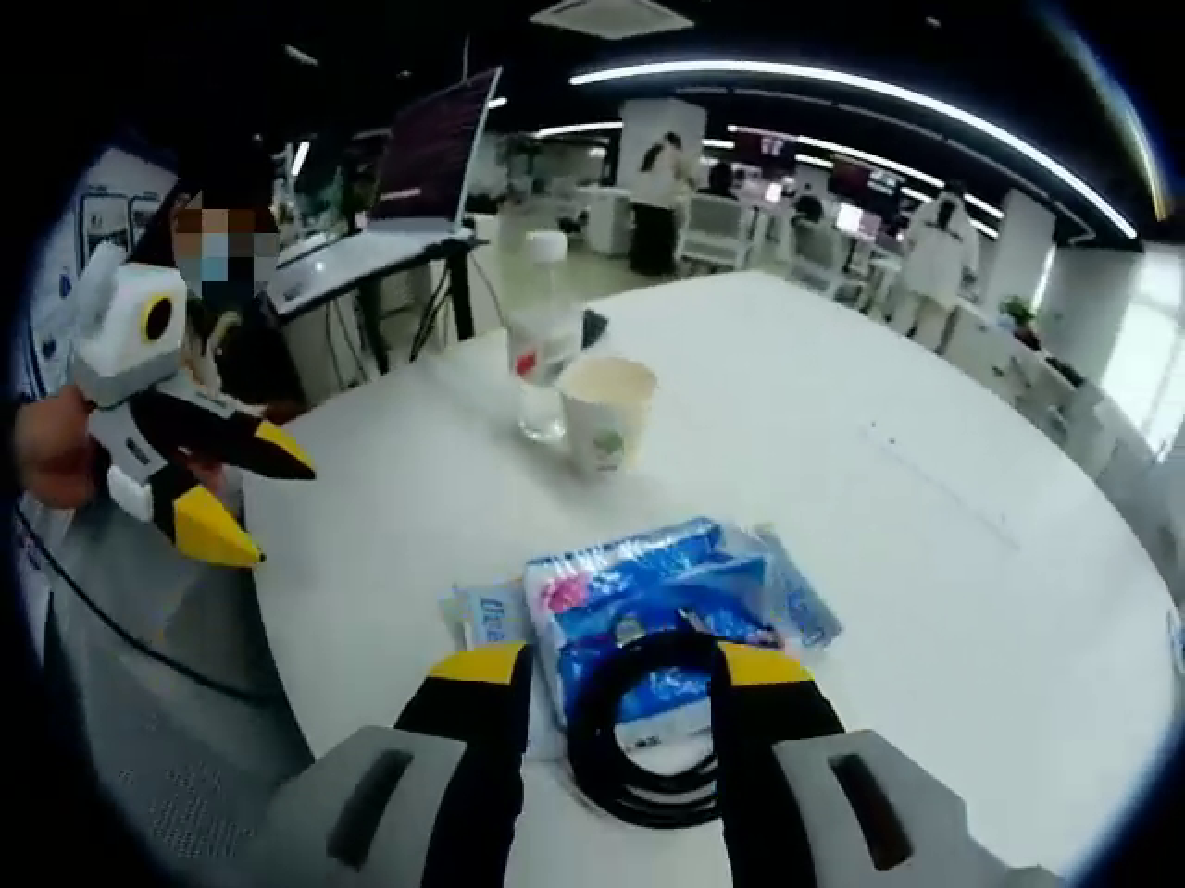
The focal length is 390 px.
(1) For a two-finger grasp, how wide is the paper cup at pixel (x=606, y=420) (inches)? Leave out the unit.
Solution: 2
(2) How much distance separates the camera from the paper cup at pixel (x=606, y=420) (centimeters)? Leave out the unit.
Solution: 27
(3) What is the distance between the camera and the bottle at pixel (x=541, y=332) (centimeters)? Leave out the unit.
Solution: 28
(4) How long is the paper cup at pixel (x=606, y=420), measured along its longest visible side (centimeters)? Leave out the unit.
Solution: 9
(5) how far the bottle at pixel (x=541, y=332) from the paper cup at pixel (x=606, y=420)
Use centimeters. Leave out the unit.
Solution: 8
